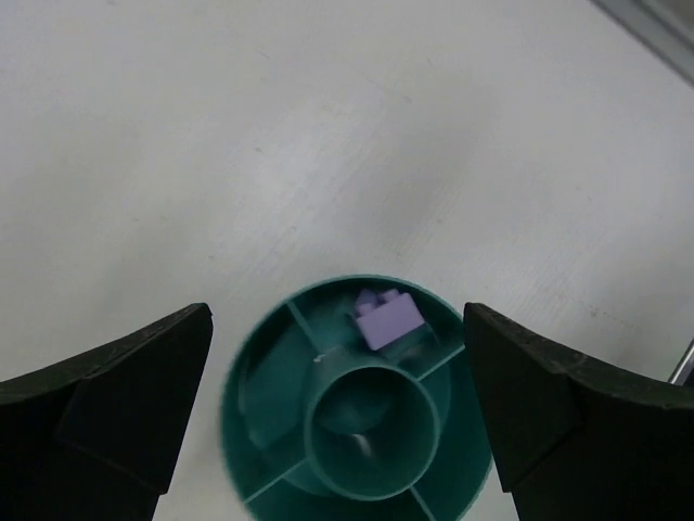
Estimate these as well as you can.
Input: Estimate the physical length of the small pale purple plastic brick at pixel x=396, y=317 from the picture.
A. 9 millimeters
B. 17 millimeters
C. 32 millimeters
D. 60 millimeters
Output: C.
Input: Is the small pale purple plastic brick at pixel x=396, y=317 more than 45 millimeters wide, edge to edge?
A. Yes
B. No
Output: B.
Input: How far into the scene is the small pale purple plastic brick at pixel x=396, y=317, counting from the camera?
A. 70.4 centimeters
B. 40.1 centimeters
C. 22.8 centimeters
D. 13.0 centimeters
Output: C.
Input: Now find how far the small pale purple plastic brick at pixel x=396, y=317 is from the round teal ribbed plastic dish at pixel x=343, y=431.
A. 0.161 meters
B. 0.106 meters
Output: B.
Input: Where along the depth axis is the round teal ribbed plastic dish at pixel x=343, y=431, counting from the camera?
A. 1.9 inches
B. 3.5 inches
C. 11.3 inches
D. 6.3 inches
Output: C.
